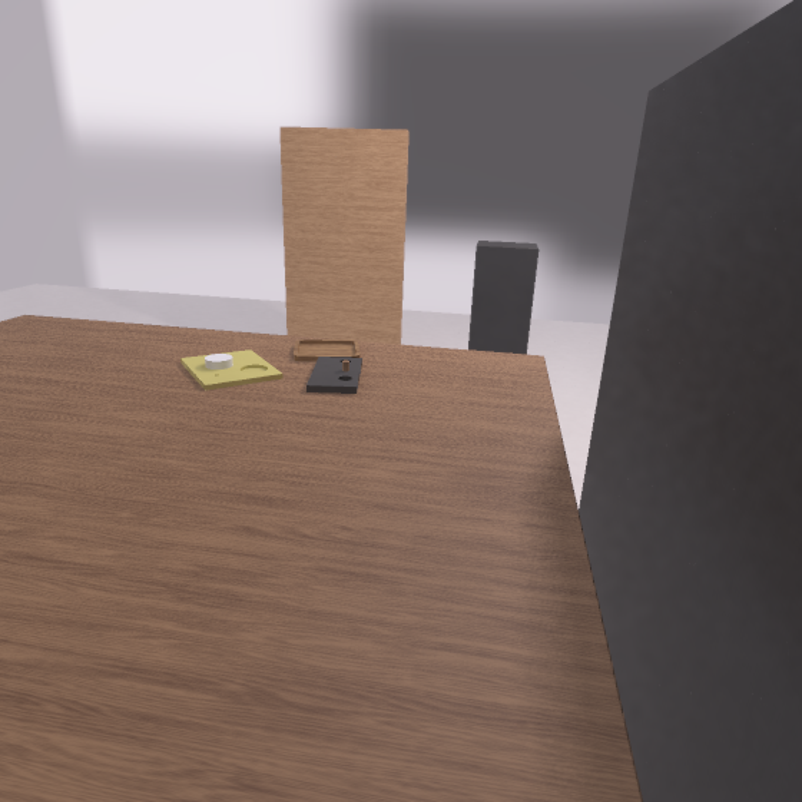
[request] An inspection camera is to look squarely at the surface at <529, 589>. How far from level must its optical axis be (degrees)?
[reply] 90
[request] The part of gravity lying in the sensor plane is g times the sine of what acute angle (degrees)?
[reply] 69
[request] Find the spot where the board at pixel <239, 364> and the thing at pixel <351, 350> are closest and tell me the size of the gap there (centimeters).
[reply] 6.2
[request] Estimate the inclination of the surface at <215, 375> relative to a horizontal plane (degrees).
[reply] 2
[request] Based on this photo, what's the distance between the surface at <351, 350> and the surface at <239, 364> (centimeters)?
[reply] 24.2
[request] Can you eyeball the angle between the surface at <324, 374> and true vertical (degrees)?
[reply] 90
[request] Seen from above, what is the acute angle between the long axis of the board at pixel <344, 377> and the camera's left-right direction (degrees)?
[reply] 90
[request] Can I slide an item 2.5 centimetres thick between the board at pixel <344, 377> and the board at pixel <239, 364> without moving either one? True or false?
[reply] true
